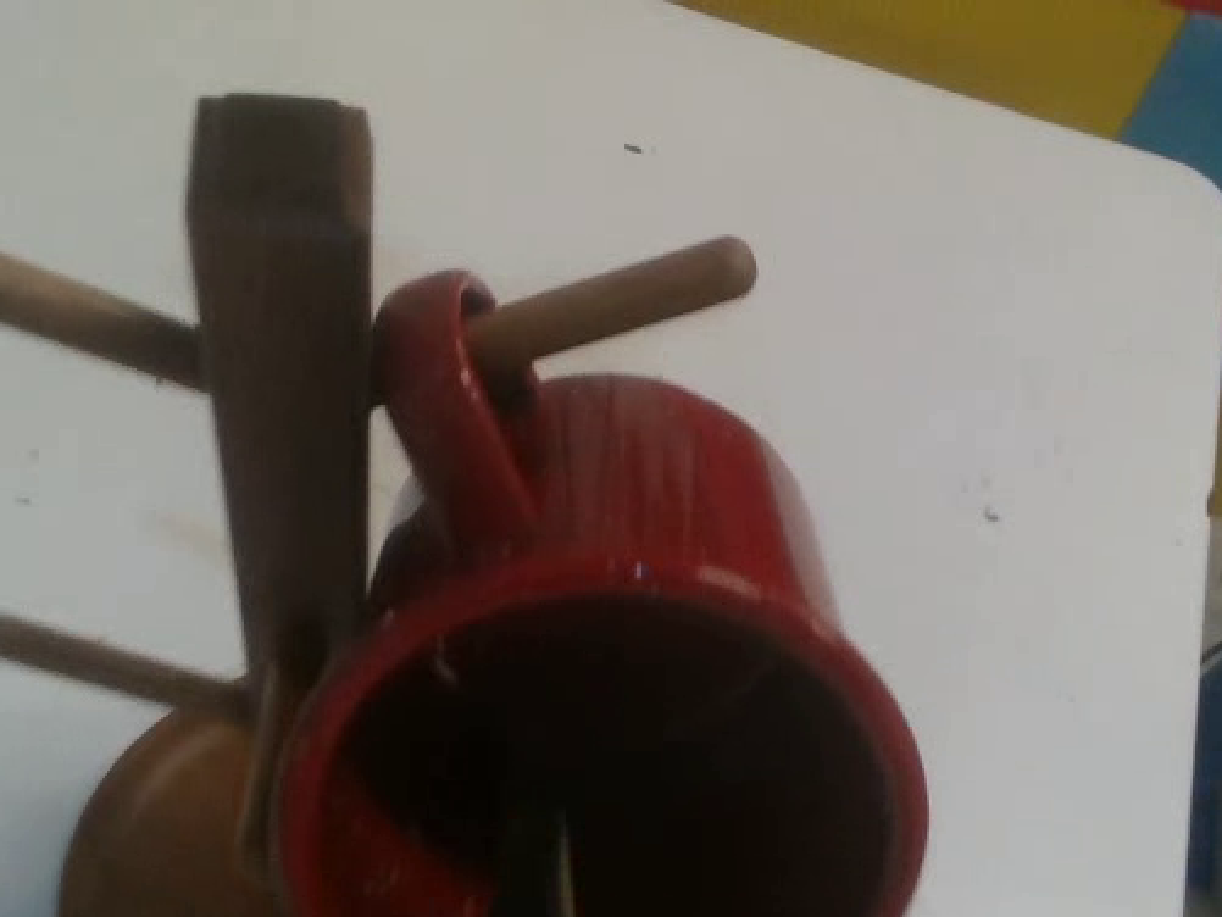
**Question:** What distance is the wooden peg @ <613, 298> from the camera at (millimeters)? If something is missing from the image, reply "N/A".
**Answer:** 213 mm

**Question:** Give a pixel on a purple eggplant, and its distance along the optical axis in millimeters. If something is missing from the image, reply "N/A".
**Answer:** N/A

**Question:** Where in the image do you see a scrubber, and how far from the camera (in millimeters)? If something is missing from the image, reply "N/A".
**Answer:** N/A

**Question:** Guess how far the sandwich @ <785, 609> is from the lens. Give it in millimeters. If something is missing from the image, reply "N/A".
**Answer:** N/A

